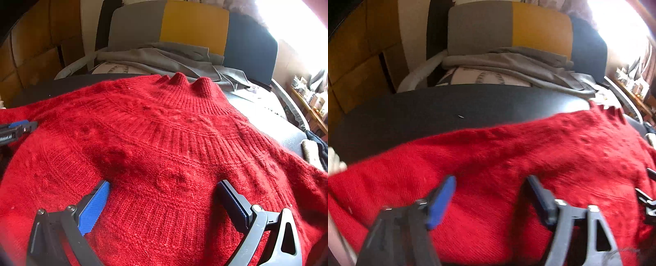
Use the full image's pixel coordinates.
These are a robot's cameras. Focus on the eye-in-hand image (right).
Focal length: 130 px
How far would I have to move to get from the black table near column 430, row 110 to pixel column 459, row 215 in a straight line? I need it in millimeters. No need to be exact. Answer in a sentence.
The black table near column 430, row 110 and pixel column 459, row 215 sit about 191mm from each other.
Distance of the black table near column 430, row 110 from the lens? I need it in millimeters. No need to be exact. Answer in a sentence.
The picture puts the black table near column 430, row 110 at a depth of 214mm.
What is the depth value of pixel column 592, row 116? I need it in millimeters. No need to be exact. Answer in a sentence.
Relative to the camera, pixel column 592, row 116 sits at a depth of 159mm.
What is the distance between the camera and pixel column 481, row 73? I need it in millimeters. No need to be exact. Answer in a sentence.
The range from the camera to pixel column 481, row 73 is 488mm.
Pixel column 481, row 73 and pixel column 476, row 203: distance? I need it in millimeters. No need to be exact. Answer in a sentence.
Between pixel column 481, row 73 and pixel column 476, row 203, the distance is 517mm.
